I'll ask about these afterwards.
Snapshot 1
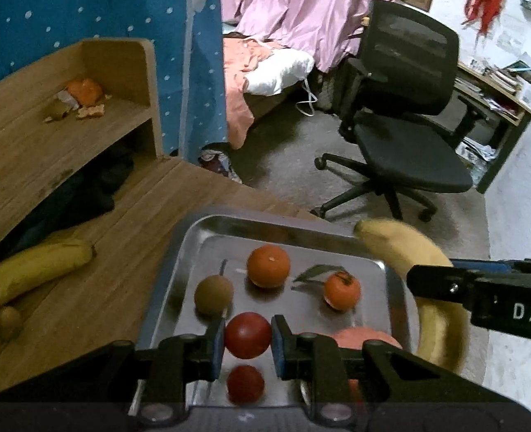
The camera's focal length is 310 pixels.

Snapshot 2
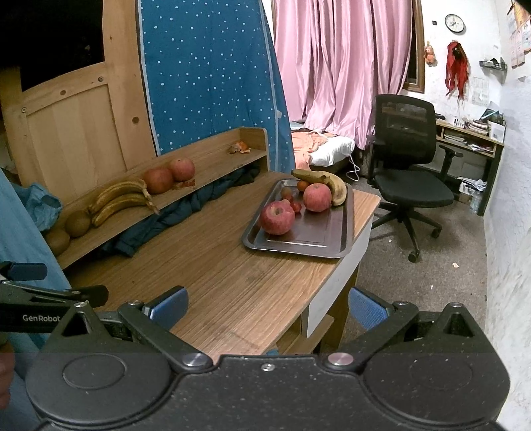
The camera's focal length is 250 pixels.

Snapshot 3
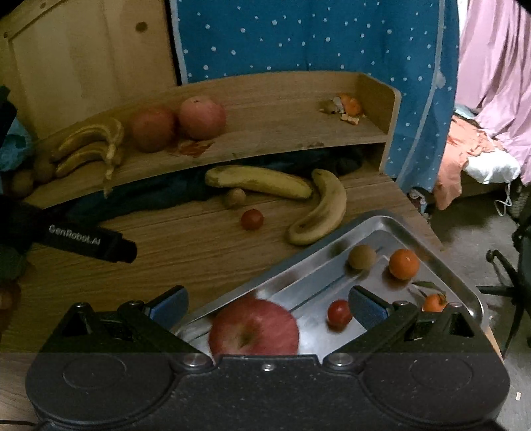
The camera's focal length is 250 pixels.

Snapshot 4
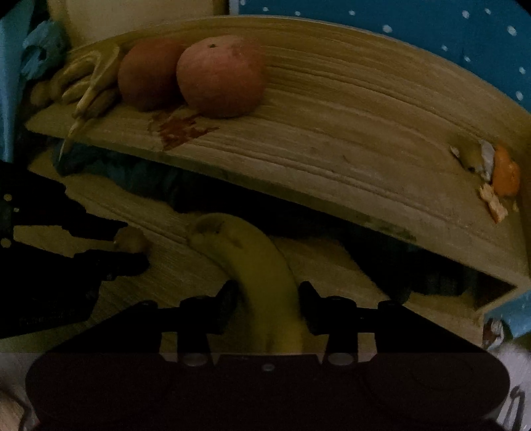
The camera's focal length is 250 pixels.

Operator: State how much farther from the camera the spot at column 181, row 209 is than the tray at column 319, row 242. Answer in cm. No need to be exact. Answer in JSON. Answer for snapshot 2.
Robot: {"answer_cm": 10}
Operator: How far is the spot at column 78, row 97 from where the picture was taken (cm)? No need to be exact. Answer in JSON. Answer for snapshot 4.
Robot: {"answer_cm": 22}
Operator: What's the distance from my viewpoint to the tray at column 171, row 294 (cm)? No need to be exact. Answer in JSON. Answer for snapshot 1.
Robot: {"answer_cm": 21}
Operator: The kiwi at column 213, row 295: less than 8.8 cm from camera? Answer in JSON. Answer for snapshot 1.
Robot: {"answer": false}
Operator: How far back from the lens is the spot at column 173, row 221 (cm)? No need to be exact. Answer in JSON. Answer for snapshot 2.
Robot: {"answer_cm": 55}
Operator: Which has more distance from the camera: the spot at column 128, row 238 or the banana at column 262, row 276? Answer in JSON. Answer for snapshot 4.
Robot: {"answer": "spot at column 128, row 238"}
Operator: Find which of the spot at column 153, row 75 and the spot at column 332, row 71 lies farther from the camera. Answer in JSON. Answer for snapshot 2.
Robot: {"answer": "spot at column 332, row 71"}
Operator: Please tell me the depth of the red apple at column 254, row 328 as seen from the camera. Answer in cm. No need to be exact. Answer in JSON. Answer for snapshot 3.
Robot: {"answer_cm": 17}
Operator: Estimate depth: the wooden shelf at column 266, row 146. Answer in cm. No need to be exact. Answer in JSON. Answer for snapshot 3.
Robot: {"answer_cm": 31}
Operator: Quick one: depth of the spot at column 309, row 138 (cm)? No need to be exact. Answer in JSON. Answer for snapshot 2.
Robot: {"answer_cm": 213}
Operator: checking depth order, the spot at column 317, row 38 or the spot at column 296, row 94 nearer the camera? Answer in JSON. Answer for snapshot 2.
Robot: {"answer": "spot at column 317, row 38"}
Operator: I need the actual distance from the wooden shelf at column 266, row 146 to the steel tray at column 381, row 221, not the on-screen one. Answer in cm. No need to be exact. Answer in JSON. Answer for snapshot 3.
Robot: {"answer_cm": 18}
